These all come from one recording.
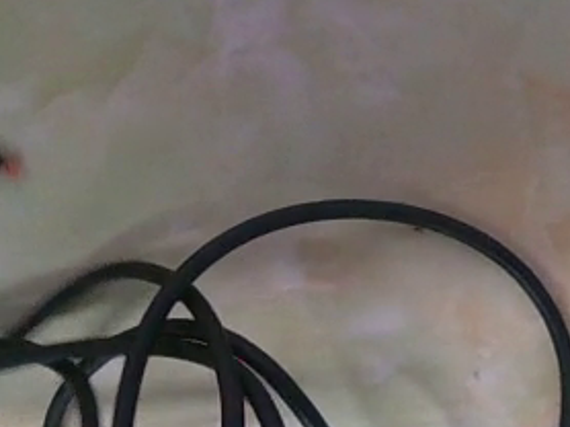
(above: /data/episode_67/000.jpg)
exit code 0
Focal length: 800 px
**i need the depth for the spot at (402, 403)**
Close to 139 millimetres.

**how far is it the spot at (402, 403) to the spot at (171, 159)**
approx 59 millimetres

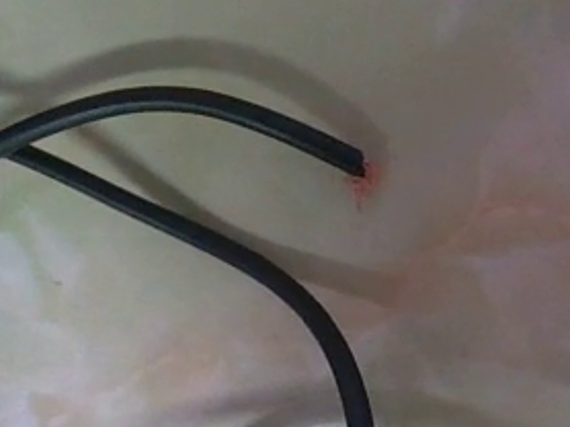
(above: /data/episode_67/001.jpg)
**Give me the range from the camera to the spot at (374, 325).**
The camera is 105 millimetres from the spot at (374, 325).

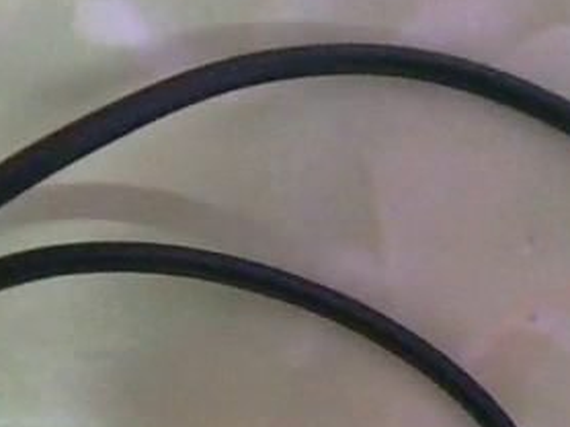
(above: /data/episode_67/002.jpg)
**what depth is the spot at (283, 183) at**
It's about 88 millimetres away.

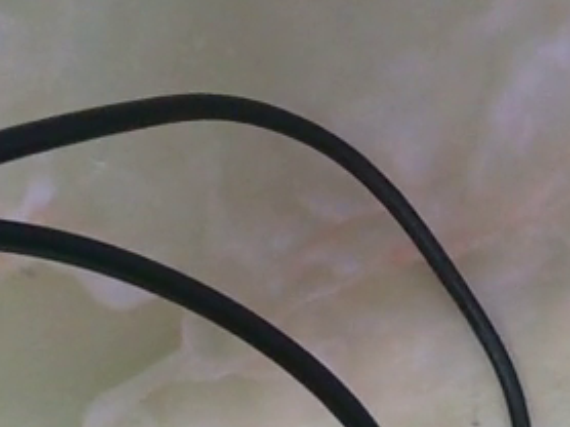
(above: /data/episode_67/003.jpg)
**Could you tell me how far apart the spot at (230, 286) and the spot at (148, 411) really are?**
I'd say 24 millimetres.

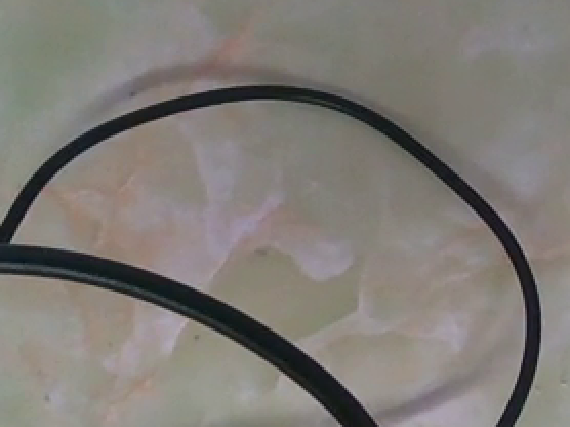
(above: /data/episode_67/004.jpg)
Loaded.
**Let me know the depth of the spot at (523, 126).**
About 178 millimetres.

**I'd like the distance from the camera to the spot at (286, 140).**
Looks like 189 millimetres.

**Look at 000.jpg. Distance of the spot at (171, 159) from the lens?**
Estimated at 143 millimetres.

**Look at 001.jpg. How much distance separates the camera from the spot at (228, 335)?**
118 millimetres, roughly.

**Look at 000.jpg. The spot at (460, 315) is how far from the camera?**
Approximately 135 millimetres.

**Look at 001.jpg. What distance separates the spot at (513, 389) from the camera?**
The camera is 97 millimetres from the spot at (513, 389).

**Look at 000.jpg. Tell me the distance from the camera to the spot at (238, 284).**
It's 143 millimetres away.

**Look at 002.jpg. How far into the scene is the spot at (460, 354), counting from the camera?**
88 millimetres or so.

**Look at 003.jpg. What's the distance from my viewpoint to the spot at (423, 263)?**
About 129 millimetres from the camera.

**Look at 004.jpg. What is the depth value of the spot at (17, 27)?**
203 millimetres.

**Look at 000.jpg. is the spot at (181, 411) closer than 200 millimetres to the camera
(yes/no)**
yes

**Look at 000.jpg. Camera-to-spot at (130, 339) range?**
I'd estimate 143 millimetres.

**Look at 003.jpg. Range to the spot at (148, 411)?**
I'd say 131 millimetres.

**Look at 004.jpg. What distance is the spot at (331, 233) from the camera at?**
It's about 186 millimetres away.

